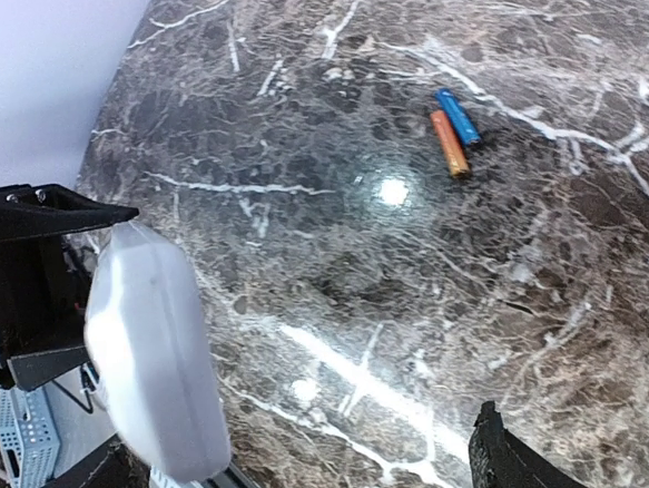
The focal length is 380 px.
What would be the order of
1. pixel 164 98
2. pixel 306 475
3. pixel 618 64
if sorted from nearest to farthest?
pixel 618 64
pixel 306 475
pixel 164 98

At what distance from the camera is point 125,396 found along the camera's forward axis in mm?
56

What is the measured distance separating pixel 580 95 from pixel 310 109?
7.80 inches

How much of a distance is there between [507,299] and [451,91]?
0.134 meters

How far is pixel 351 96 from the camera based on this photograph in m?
0.270

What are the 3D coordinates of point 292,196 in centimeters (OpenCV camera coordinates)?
(-2.4, -3.6, 28.9)

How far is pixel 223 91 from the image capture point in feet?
1.177

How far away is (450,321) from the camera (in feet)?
0.694

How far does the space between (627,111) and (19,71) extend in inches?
30.38

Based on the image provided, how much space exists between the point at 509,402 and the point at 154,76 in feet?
1.773

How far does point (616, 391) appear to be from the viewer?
151mm

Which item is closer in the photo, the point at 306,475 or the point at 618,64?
the point at 618,64

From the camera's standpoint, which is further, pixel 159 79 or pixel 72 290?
pixel 159 79

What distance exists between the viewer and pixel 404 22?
0.827 feet

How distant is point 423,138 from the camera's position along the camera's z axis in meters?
0.235

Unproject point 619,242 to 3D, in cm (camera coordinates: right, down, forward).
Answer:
(15.8, -0.2, 16.3)

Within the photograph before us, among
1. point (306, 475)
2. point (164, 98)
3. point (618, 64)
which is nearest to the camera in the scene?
point (618, 64)

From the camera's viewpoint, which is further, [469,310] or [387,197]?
[387,197]

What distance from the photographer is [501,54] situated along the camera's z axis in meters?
0.209

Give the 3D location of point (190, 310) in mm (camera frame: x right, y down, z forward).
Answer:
(-23, 12, 63)

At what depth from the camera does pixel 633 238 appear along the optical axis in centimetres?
15.8

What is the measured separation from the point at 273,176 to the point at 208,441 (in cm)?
25.7

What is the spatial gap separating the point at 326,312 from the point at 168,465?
0.202 metres
